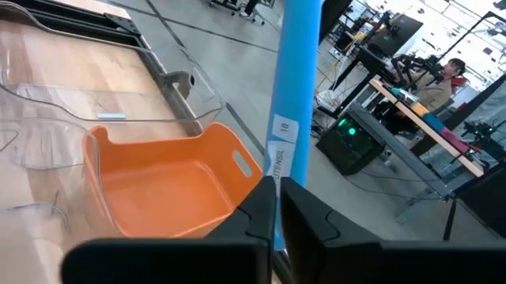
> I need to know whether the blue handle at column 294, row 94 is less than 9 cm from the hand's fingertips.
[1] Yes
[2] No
[1]
